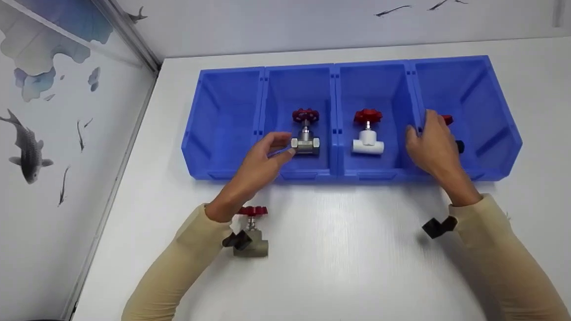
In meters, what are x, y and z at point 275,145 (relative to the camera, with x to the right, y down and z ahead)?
(-0.019, -0.029, 0.498)

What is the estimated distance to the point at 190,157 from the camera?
0.537 metres

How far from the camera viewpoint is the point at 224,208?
0.391 metres

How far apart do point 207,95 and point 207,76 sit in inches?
1.67

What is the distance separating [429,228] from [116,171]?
740 mm

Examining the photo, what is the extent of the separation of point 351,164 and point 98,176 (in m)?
0.608

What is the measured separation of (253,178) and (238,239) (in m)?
0.110

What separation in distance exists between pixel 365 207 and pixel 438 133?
0.637 ft

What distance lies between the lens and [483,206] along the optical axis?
385mm

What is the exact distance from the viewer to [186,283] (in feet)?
1.289

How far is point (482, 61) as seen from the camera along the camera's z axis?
513 millimetres

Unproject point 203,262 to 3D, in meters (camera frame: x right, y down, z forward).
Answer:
(-0.124, 0.153, 0.398)

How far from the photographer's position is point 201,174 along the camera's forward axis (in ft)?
1.824

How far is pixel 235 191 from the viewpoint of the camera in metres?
0.391

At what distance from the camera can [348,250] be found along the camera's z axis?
0.497 meters

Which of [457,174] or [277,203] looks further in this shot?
[277,203]

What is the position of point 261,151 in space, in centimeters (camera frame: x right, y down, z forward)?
(-3.9, -1.4, 42.4)

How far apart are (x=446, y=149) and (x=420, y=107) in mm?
109

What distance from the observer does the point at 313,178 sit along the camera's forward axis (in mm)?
530
